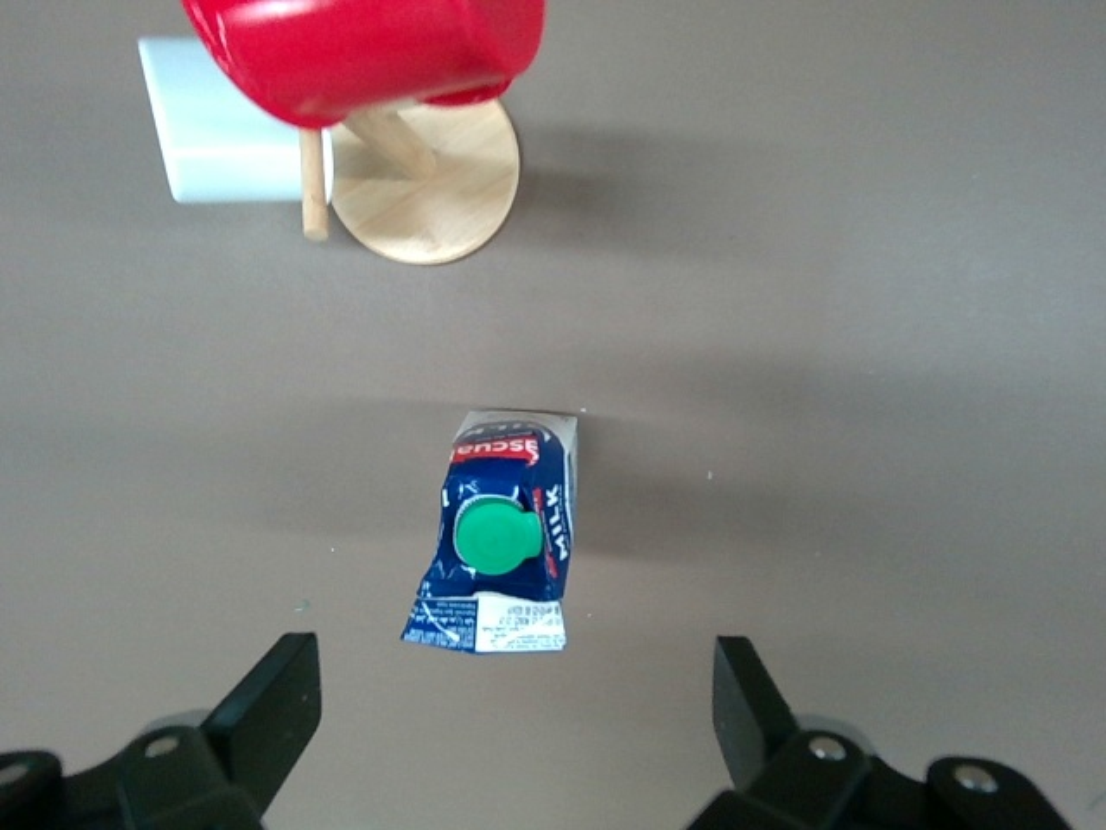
open gripper how much for the green cap at [496, 535], in inches?
Approximately 1.4 in.
Work out how far the green cap at [496, 535] is from the camera's viewpoint. I need it in inches.
Approximately 10.9 in.
